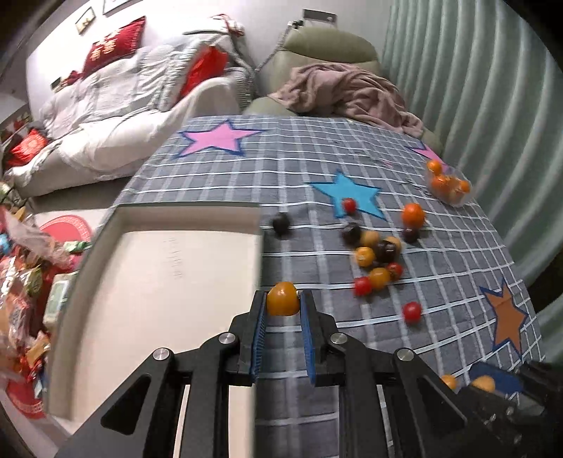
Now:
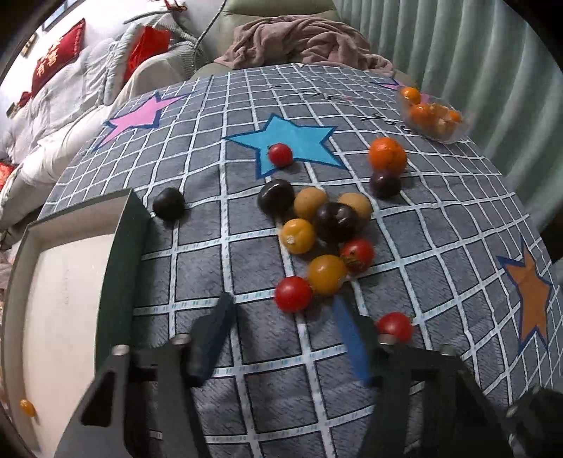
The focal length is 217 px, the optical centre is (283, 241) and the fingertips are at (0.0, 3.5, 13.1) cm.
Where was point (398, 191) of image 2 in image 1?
[417, 239]
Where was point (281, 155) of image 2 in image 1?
[351, 206]
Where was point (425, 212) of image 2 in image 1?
[433, 254]
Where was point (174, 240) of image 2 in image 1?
[283, 247]
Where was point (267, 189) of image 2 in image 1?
[348, 228]
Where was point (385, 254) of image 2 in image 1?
[407, 274]
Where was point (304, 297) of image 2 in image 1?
[369, 288]
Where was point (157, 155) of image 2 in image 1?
[250, 181]
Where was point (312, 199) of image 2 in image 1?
[373, 237]
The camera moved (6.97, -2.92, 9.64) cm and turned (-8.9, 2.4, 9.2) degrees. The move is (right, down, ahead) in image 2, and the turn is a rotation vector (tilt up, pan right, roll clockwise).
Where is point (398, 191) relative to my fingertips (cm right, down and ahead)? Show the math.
In image 1: (417, 239)
Lens distortion: too large to triangulate
Estimated depth: about 16.1 cm
Right of the camera: about 9.6 cm
Down from the camera: about -4.1 cm
Offset = (right, down, depth) - fingertips = (9.6, -4.1, 16.1) - (0.0, 3.5, 13.1) = (9.6, -7.6, 3.0) cm
Is that point where the fingertips would close? no
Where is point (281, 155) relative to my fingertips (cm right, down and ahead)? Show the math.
In image 1: (351, 206)
Lens distortion: too large to triangulate
Estimated depth: about 17.9 cm
Right of the camera: about -0.2 cm
Down from the camera: about -7.5 cm
Offset = (right, down, depth) - fingertips = (-0.2, -7.5, 17.9) - (0.0, 3.5, 13.1) = (-0.2, -11.0, 4.8) cm
Is that point where the fingertips would close? no
